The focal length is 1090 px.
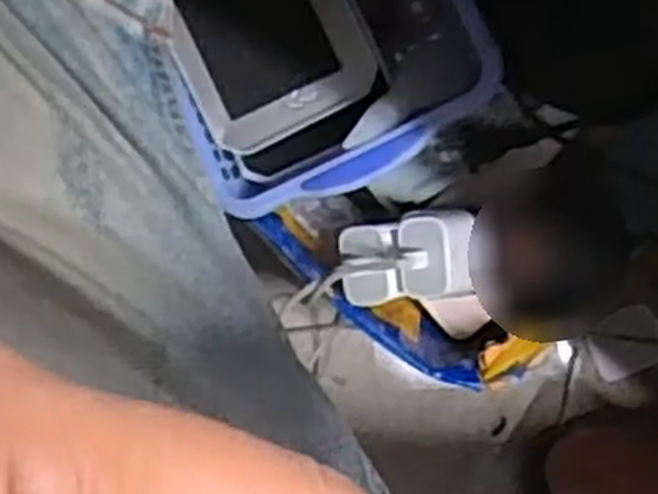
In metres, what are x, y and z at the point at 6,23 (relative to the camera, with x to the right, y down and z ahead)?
(-0.088, -0.061, 0.292)

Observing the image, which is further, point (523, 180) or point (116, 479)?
point (523, 180)

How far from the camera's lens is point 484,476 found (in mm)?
870

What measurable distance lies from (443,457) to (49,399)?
77.2 cm

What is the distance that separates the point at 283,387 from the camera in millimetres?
352

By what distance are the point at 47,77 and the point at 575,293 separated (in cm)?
41.3

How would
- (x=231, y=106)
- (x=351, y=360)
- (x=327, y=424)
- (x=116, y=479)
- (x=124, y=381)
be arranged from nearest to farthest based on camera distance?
1. (x=116, y=479)
2. (x=124, y=381)
3. (x=327, y=424)
4. (x=231, y=106)
5. (x=351, y=360)

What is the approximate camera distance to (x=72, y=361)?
0.306 m

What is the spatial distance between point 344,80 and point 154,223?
0.900 feet

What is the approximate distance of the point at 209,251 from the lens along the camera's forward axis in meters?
0.336

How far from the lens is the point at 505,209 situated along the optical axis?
2.082 ft

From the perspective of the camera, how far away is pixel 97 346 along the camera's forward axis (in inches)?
12.16

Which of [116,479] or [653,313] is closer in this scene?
[116,479]

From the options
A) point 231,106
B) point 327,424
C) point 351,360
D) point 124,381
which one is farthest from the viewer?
point 351,360

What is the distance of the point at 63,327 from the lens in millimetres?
305

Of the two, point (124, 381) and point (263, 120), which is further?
point (263, 120)

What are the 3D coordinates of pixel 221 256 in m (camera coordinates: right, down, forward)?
(-0.034, 0.003, 0.340)

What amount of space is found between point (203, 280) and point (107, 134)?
5.4cm

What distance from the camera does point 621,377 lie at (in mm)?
866

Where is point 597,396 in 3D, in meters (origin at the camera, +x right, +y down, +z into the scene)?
(0.211, 0.117, 0.873)

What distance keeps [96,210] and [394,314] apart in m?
0.373

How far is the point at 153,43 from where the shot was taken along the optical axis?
345mm
